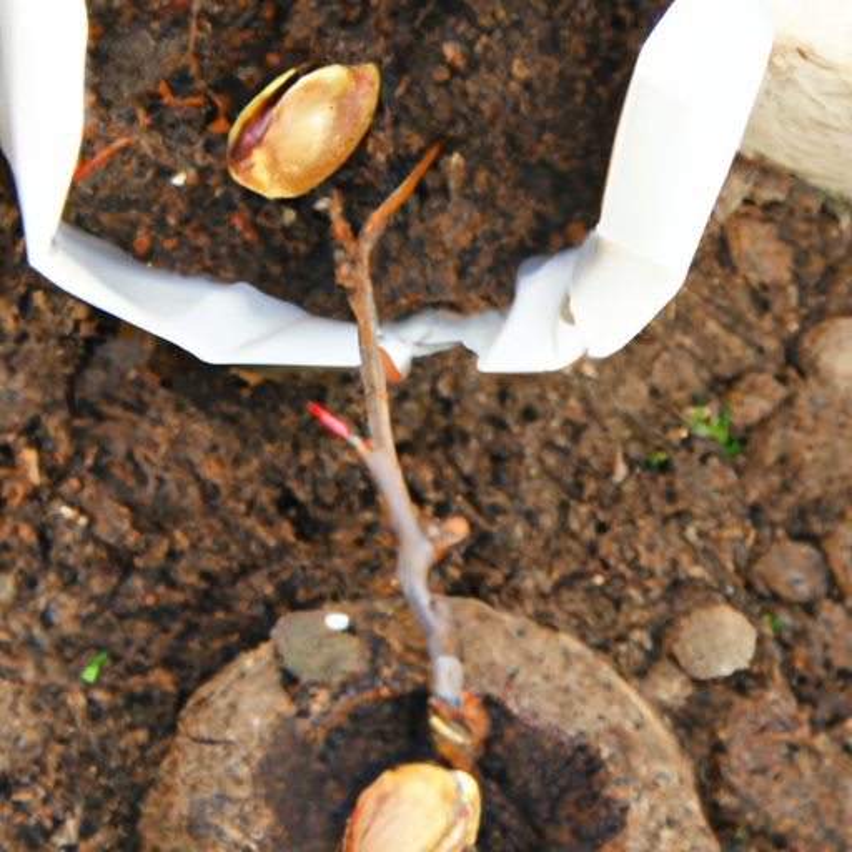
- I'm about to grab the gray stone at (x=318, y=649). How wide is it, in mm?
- About 9 mm.
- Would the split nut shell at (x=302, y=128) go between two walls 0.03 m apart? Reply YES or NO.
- YES.
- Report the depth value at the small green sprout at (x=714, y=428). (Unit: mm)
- Approximately 267 mm.
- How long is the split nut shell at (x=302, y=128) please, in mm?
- Best guess, 22 mm.
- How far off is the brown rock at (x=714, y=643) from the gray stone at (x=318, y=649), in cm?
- Close to 5 cm.
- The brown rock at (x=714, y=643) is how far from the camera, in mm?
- It's 255 mm away.
